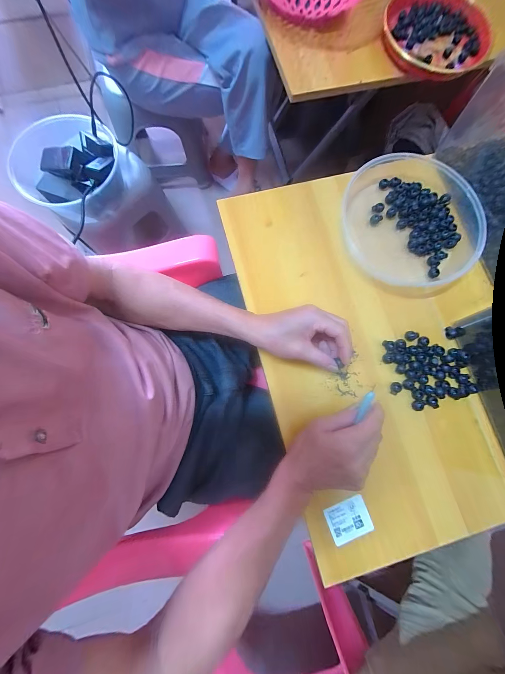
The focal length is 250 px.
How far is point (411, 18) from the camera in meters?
0.515

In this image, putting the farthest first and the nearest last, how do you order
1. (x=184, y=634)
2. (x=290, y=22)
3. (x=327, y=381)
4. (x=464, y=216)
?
(x=290, y=22)
(x=464, y=216)
(x=327, y=381)
(x=184, y=634)

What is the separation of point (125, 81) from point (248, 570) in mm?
998

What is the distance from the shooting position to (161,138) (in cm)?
106.8

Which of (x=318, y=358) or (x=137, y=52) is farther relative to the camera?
(x=137, y=52)

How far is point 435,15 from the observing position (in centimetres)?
52.5

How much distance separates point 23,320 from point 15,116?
1528 millimetres

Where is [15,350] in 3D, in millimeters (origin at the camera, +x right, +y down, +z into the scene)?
(-183, 10, 190)

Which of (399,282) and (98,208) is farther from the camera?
(98,208)

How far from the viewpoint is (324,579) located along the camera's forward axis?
0.338m

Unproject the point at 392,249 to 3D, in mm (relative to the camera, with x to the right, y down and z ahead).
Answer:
(241, -150, 424)

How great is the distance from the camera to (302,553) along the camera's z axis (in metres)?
0.768

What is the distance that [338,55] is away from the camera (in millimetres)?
511

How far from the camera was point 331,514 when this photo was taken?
1.130ft

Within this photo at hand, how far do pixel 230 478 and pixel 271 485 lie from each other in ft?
0.405

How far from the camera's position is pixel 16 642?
165 millimetres

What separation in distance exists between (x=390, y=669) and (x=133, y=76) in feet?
4.415

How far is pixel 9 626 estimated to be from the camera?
0.163 metres

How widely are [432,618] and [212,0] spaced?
138.9 cm

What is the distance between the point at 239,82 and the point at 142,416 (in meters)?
0.734

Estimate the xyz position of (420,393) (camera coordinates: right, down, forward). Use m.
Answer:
(0.254, 0.086, 0.372)

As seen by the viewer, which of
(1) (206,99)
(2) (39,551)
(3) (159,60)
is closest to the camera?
(2) (39,551)

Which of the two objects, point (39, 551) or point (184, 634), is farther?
point (184, 634)
